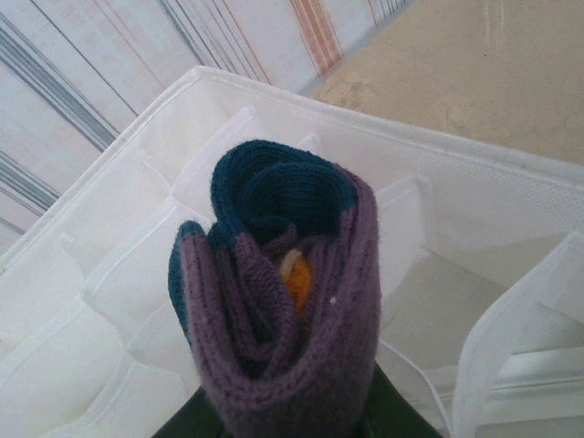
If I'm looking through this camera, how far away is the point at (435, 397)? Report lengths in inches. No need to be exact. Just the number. 7
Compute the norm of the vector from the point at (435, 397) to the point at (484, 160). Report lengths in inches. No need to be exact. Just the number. 5
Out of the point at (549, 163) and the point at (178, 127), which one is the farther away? point at (178, 127)
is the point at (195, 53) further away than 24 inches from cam no
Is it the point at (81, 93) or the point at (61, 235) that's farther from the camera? point at (81, 93)
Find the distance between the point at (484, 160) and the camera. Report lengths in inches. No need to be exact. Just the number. 5
